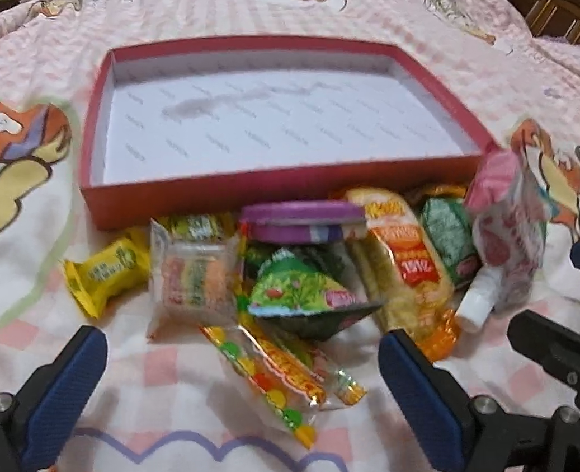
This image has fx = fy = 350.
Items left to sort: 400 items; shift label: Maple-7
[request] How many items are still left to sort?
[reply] 400 items
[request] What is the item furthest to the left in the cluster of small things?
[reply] It is a small item in a shiny yellow wrapper, probably a sweet.
[request] How far from the camera would you say the orange-yellow foil bag at 408,265 is? Round it. Spell it out.
[reply] fifteen centimetres
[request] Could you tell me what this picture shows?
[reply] A shallow, red-rimmed box with a white inside sits empty on a patterned cloth, with a cluster of colourful wrapped packets in front of it and dark gripper parts at the lower edges.
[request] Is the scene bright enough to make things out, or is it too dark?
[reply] It is brightly lit, and things are easy to make out.
[request] camera to the small yellow wrapped candy at 105,267 distance pls
Round it. Spell it out.
[reply] fourteen centimetres
[request] please estimate depth for the purple lid at 301,221
Round it. Spell it out.
[reply] thirteen centimetres
